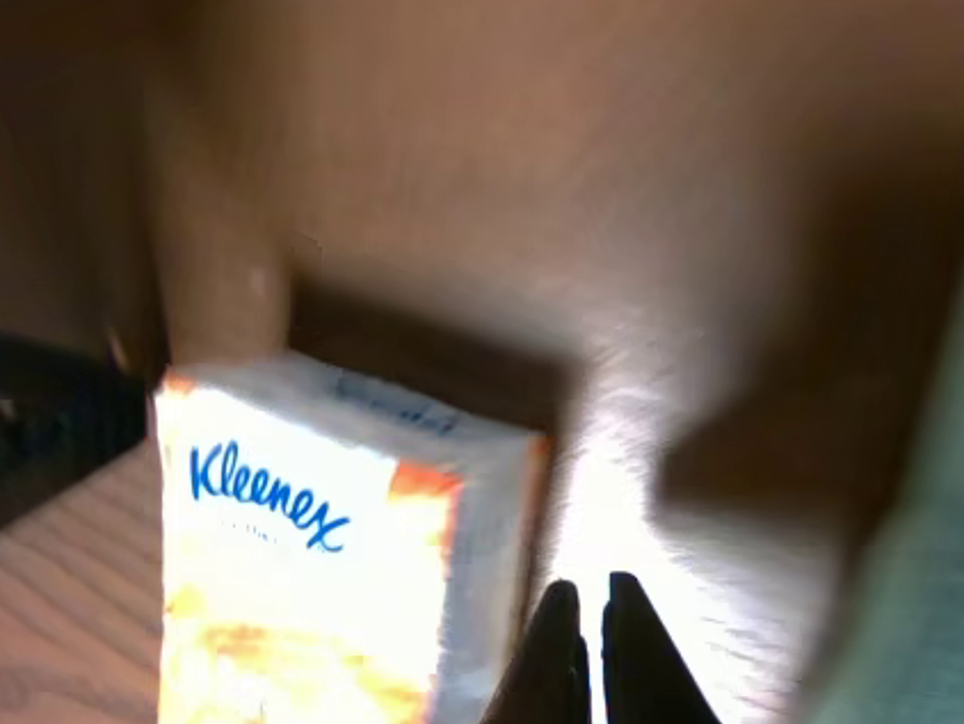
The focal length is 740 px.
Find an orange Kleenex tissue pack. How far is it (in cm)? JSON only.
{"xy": [346, 494], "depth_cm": 9.5}
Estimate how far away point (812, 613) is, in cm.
10.7
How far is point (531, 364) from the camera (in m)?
0.114
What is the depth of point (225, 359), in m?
0.133
